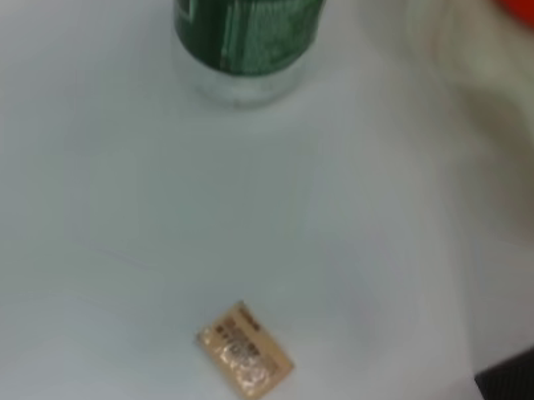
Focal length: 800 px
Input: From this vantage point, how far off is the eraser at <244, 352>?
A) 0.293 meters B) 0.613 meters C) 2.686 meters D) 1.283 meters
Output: A
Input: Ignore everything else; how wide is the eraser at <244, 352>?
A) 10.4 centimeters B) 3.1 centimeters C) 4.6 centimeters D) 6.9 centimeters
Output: B
